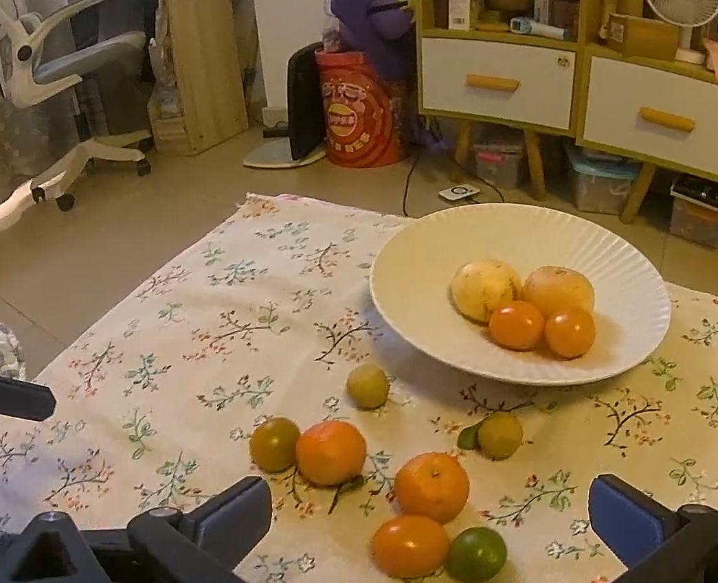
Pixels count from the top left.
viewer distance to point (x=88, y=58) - 142.1 centimeters
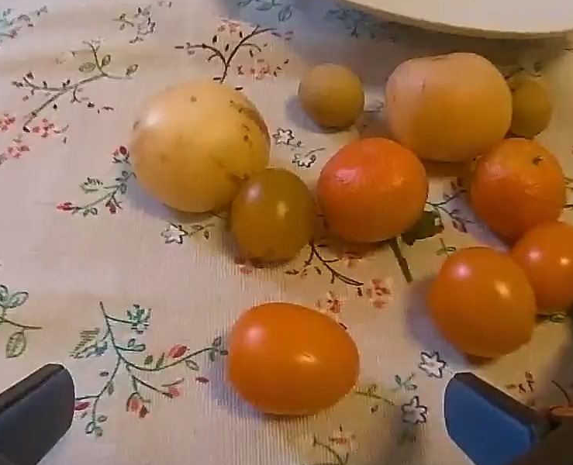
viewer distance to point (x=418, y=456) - 16.2 centimeters
